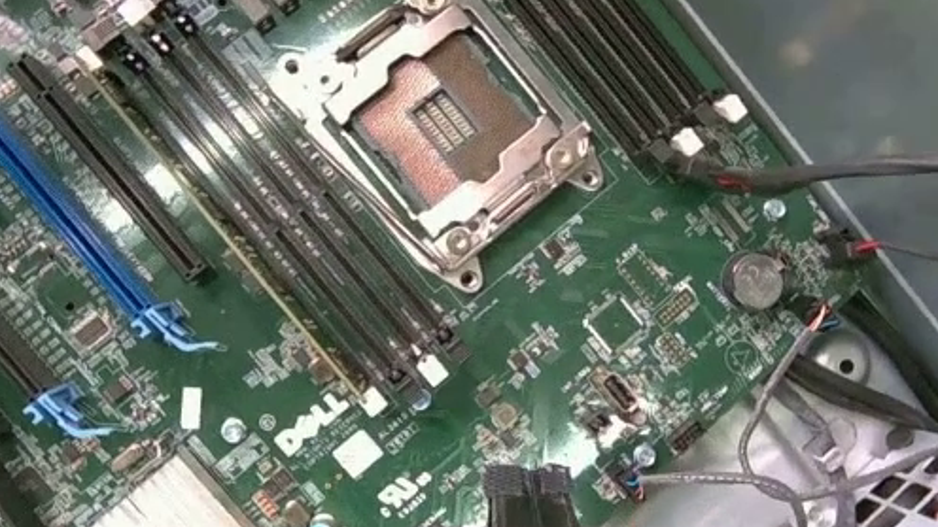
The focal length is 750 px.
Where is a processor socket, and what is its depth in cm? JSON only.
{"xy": [430, 106], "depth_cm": 25.7}
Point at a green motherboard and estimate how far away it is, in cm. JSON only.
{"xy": [364, 378], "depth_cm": 24.5}
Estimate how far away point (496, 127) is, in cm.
25.9
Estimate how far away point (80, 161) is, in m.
0.244
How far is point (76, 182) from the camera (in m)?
0.244
